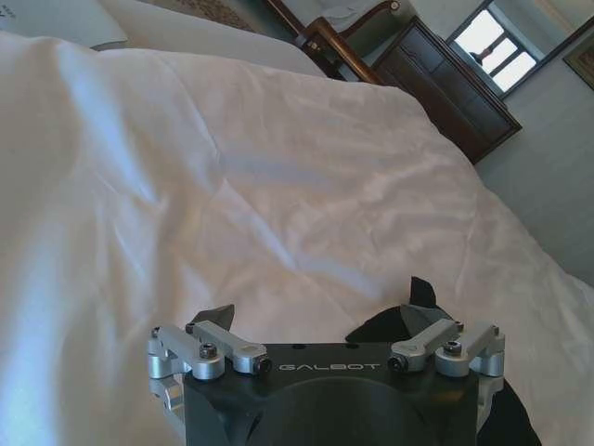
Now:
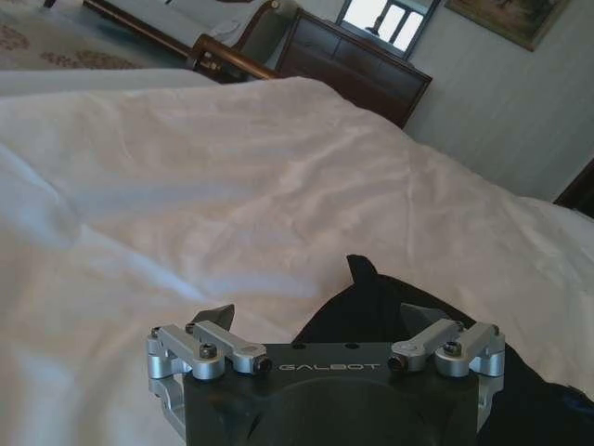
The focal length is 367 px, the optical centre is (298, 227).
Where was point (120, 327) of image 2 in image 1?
[240, 271]
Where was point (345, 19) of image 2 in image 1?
[457, 40]
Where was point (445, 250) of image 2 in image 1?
[487, 301]
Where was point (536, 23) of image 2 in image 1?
out of view
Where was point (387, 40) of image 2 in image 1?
[488, 72]
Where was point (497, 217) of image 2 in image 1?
[541, 287]
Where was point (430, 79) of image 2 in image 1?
[519, 127]
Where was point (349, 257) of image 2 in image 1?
[413, 278]
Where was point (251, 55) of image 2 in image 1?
[353, 46]
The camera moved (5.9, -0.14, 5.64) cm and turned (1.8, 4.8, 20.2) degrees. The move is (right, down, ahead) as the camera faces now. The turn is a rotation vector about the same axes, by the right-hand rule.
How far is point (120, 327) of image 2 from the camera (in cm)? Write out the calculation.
Match in image 1: (240, 271)
Lens distortion: small
With the camera's turn undone = (240, 271) rotated by (-1.8, -4.8, -20.2) degrees = (230, 306)
Shift in x = 230 - 120 = 110 px
Pixels from centre = 230 - 298 = -68 px
Depth = (focal length * move right - pixels from centre * move ahead) / shift = (367 * 5.9 - (-68) * 5.64) / 110 = (2165.3 - (-383.52)) / 110 = 2548.82 / 110 = 23.2 cm
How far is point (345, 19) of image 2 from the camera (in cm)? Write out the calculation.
Match in image 1: (457, 40)
Lens distortion: small
With the camera's turn undone = (457, 40) rotated by (-1.8, -4.8, -20.2) degrees = (352, 22)
Shift in x = 352 - 345 = 7 px, too small to triangulate
Depth: about 304.3 cm
